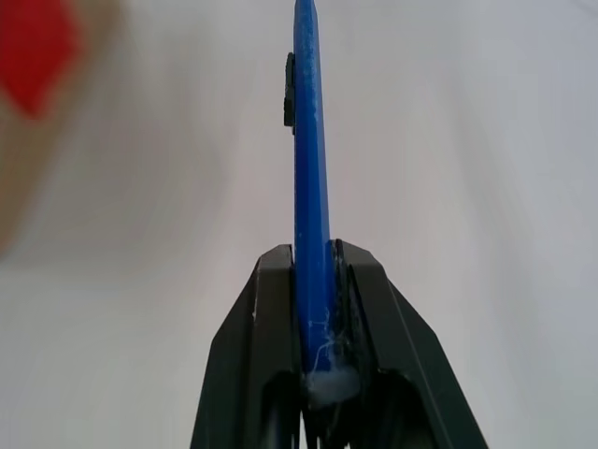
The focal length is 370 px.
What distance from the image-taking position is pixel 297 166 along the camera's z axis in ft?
0.28

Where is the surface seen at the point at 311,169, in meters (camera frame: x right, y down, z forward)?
(0.004, -0.012, 0.083)

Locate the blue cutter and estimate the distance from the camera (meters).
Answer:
[308,168], 0.083 meters

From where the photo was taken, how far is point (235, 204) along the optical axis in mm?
191

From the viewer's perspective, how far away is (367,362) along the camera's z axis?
0.197 ft

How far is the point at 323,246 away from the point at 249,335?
0.89 inches

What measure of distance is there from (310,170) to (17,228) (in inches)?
6.44

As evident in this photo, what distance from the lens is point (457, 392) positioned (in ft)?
0.19

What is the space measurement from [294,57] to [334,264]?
0.06 meters

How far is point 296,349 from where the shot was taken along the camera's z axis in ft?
0.20

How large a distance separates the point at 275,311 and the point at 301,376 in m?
0.01

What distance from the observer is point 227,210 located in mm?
190

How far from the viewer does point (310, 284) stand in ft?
0.23

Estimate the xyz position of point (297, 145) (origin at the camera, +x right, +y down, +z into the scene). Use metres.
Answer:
(0.001, -0.019, 0.088)

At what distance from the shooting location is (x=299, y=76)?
95 mm
